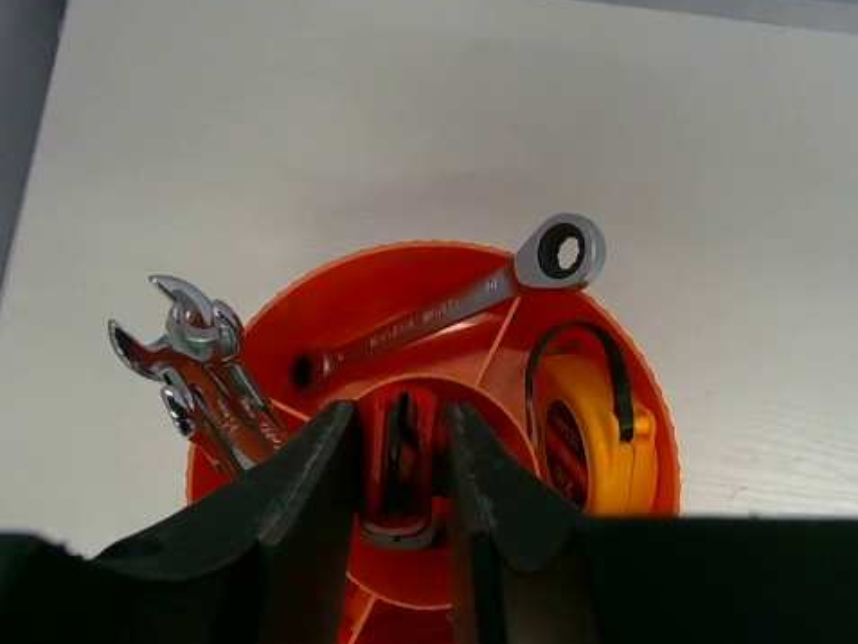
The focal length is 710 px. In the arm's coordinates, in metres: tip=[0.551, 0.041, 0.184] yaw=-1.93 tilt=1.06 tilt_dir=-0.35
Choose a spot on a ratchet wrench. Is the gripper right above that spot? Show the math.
Ratchet wrench: at (450, 304)
Where the gripper would land: (398, 416)
Gap right in the picture ≈ 0.012 m
Gap up in the picture ≈ 0.040 m
Picture right, in the arm's axes = (cos(yaw), sin(yaw)) = (cos(-1.93), sin(-1.93)) = (-0.352, -0.936)
Picture up, in the arm's axes = (-sin(yaw), cos(yaw)) = (0.936, -0.352)
Move = gap right × picture right + gap up × picture up = 0.012 × (-0.352, -0.936) + 0.040 × (0.936, -0.352) = (0.033, -0.025) m
Goal = tip + move = (0.551, 0.041) + (0.033, -0.025) = (0.584, 0.016) m
Distance to move = √(0.033² + (-0.025)²) = 0.041 m
Lined up (within 0.02 m)? 0.041 ≥ 0.02, so no
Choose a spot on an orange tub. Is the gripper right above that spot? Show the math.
Orange tub: at (396, 281)
Where the gripper would land: (398, 416)
Gap right in the picture ≈ -0.006 m
Gap up in the picture ≈ 0.050 m
Picture right, in the arm's axes = (cos(yaw), sin(yaw)) = (cos(-1.93), sin(-1.93)) = (-0.352, -0.936)
Picture up, in the arm's axes = (-sin(yaw), cos(yaw)) = (0.936, -0.352)
Move = gap right × picture right + gap up × picture up = -0.006 × (-0.352, -0.936) + 0.050 × (0.936, -0.352) = (0.049, -0.012) m
Goal = tip + move = (0.551, 0.041) + (0.049, -0.012) = (0.600, 0.029) m
Distance to move = √(0.049² + (-0.012)²) = 0.050 m
Lined up (within 0.02 m)? 0.050 ≥ 0.02, so no
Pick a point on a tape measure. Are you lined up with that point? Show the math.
Tape measure: at (590, 425)
Where the gripper would land: (398, 416)
Gap right in the picture ≈ 0.055 m
Gap up in the picture ≈ 0.002 m
Picture right, in the arm's axes = (cos(yaw), sin(yaw)) = (cos(-1.93), sin(-1.93)) = (-0.352, -0.936)
Picture up, in the arm's axes = (-sin(yaw), cos(yaw)) = (0.936, -0.352)
Move = gap right × picture right + gap up × picture up = 0.055 × (-0.352, -0.936) + 0.002 × (0.936, -0.352) = (-0.017, -0.052) m
Goal = tip + move = (0.551, 0.041) + (-0.017, -0.052) = (0.534, -0.011) m
Distance to move = √((-0.017)² + (-0.052)²) = 0.055 m
Lined up (within 0.02 m)? 0.055 ≥ 0.02, so no
